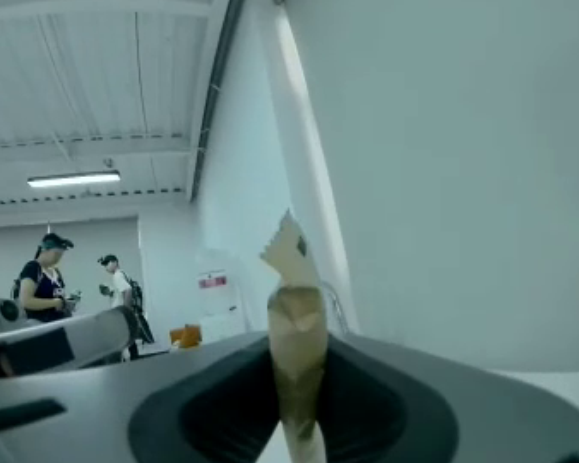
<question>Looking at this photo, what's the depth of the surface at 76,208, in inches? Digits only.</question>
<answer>145.3</answer>
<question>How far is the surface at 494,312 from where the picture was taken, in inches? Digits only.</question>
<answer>18.0</answer>
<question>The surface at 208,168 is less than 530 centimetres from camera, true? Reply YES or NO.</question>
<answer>YES</answer>
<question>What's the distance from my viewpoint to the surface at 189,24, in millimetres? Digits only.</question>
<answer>1451</answer>
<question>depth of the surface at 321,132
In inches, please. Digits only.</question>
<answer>38.3</answer>
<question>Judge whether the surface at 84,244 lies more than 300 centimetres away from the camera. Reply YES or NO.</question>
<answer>YES</answer>
